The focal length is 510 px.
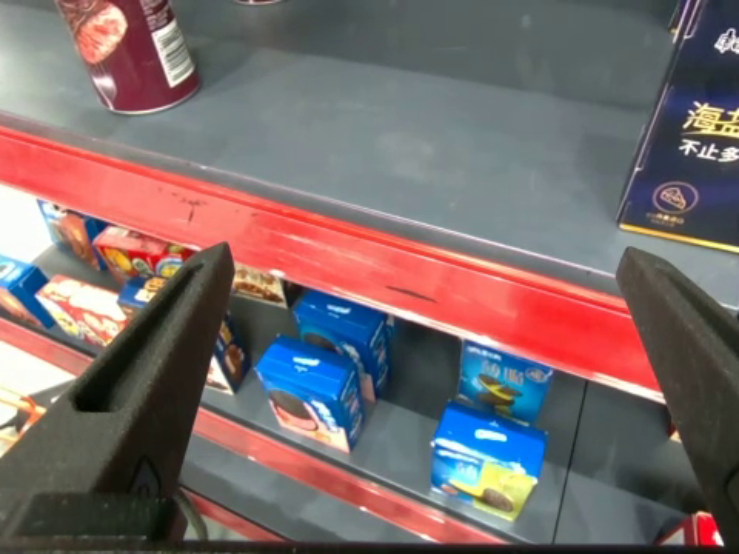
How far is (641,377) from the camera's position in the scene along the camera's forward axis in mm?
223

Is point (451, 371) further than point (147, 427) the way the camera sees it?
Yes

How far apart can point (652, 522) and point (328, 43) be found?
22.60 inches

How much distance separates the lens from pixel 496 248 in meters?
0.234

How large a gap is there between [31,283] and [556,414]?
712 millimetres

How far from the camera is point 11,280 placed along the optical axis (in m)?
0.681

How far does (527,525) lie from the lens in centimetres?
53.4

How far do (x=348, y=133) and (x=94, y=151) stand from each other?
0.516ft

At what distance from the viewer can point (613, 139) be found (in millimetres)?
279

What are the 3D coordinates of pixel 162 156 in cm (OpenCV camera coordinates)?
(-12.1, -7.1, 29.9)

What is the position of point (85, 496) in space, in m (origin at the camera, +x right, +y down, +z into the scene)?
(-0.035, 0.027, 0.063)

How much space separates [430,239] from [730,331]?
0.164 meters

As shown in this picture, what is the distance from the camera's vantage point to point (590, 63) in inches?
13.25

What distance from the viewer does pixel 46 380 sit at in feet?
2.591

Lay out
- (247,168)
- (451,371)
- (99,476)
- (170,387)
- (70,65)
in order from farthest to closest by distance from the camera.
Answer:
1. (451,371)
2. (70,65)
3. (247,168)
4. (170,387)
5. (99,476)

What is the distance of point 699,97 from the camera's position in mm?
184

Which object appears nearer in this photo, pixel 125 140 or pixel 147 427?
pixel 147 427

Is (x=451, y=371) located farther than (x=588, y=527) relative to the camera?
Yes

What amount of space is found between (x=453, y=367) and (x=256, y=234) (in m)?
0.428

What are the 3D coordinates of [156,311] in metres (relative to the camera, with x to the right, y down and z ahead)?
(-0.040, 0.006, 0.095)

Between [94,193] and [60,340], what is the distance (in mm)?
480

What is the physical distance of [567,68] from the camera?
0.336 metres

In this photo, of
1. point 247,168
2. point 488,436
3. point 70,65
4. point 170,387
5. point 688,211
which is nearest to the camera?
point 170,387
